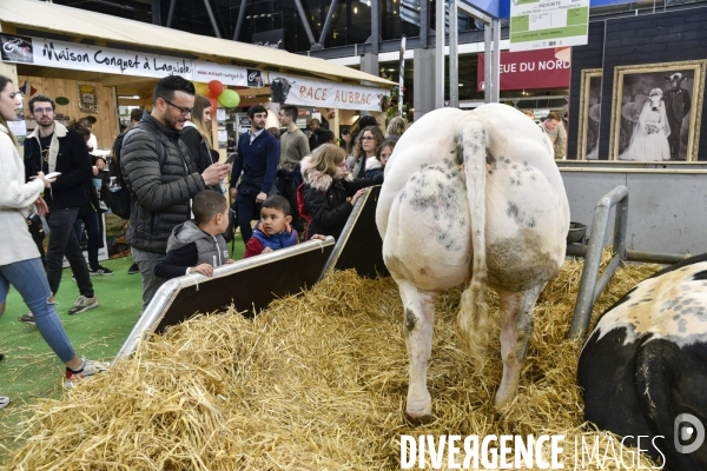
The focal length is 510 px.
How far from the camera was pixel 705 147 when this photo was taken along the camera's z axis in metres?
6.16

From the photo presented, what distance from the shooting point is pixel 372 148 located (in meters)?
4.67

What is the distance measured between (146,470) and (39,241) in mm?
3312

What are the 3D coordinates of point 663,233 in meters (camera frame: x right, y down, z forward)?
(2.17, -0.01, 3.58)

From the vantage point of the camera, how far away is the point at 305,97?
866cm

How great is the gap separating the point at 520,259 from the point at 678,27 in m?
6.20

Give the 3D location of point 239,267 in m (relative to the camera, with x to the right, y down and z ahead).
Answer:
(-0.54, 0.16, 2.45)

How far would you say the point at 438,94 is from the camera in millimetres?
4598

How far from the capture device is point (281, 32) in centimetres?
2175

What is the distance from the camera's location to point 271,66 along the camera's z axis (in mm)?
8297

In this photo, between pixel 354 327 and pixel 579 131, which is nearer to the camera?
pixel 354 327

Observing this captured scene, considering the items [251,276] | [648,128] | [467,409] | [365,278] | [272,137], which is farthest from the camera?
[648,128]

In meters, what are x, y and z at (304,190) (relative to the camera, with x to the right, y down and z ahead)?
(-0.36, -0.33, 3.72)

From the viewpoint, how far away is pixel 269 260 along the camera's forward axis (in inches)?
104

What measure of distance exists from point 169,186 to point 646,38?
6401mm

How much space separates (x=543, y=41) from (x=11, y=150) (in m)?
5.04

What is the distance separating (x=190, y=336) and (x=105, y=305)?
290 cm

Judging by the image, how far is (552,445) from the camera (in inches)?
64.5

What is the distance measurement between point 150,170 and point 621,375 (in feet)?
7.54

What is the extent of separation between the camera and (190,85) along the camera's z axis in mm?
2803

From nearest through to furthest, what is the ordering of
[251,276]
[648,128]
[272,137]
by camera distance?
1. [251,276]
2. [272,137]
3. [648,128]

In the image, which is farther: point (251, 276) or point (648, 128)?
point (648, 128)

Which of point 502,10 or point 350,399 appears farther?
point 502,10
